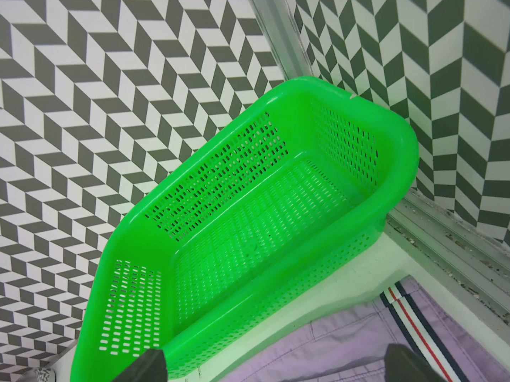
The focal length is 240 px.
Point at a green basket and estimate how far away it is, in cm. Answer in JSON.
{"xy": [275, 203], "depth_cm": 35.0}
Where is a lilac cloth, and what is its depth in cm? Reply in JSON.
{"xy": [313, 378], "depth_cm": 20.9}
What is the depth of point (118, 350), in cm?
26.3
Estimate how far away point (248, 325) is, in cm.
23.8
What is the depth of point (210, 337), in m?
0.195
